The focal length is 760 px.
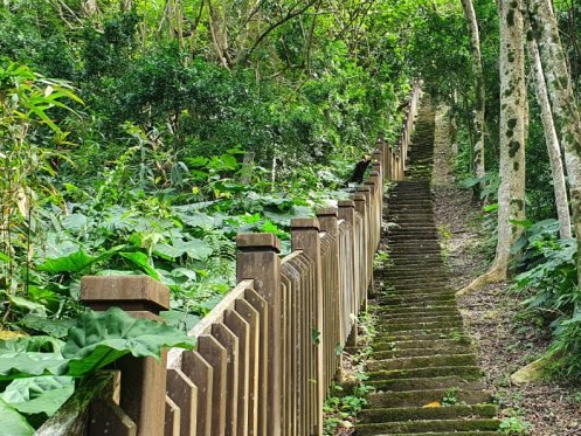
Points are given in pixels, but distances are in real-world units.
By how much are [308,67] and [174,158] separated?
5.67 meters

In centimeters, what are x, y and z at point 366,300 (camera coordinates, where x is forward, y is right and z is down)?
(819, 83, 91)

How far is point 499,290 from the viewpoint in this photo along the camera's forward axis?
8.88 metres

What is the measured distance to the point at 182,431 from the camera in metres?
1.96

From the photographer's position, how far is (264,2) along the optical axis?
15.0 m

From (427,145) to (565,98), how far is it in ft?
56.3

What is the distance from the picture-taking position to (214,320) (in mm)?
2376

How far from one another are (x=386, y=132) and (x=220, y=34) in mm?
6490

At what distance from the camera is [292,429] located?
356 centimetres

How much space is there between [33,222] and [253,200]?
182 inches

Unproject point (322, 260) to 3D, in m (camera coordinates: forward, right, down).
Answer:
(4.63, 0.20, 0.26)

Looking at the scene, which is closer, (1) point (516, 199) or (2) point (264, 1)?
(1) point (516, 199)

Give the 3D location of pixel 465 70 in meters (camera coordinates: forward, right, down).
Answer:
(16.53, 3.85, -3.22)

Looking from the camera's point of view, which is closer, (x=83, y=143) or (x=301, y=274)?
(x=301, y=274)

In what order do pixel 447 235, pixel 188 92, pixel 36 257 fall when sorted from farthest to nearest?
pixel 447 235, pixel 188 92, pixel 36 257

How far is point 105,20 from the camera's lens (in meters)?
10.8

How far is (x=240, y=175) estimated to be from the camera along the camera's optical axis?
9.65m

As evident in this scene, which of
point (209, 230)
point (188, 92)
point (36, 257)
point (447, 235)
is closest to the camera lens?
point (36, 257)

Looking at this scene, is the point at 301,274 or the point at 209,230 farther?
the point at 209,230

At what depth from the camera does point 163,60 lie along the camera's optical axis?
952 centimetres

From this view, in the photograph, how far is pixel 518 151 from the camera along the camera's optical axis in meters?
9.70

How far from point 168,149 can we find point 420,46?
869 centimetres

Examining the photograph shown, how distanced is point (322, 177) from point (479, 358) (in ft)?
16.7
